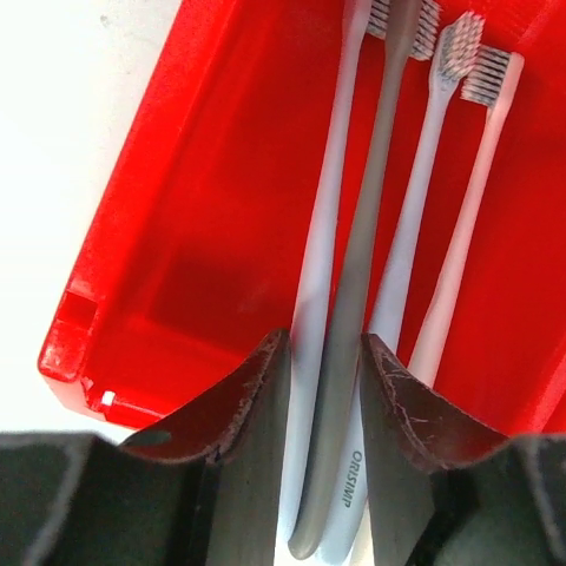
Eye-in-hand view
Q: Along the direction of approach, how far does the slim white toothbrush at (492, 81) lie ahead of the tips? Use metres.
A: about 0.078 metres
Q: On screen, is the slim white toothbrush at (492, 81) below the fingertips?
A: no
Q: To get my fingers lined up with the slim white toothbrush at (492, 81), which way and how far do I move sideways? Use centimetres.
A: right by 5.7 centimetres
